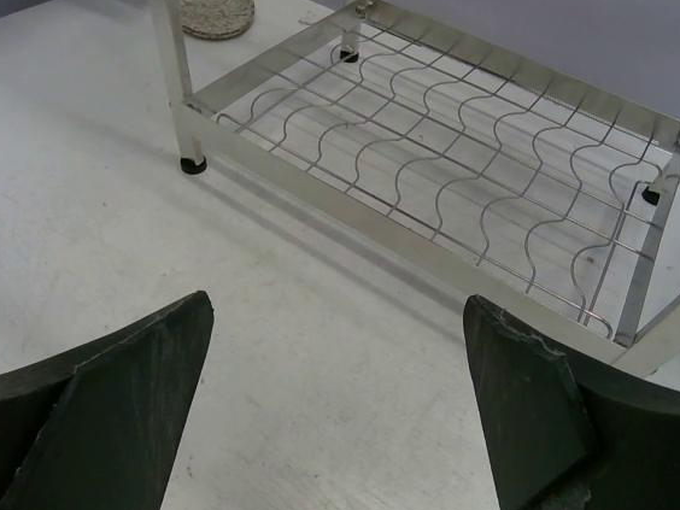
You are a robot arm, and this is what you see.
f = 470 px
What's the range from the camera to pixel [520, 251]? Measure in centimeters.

40.7 cm.

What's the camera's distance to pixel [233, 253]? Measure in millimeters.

Estimated at 383 mm.

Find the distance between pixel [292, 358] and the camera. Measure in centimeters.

Somewhere near 33.1 cm.

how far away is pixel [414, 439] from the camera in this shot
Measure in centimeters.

30.1 cm from the camera.

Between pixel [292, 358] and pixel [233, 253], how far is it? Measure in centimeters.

Roughly 10.4 cm.

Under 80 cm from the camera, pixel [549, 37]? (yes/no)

yes

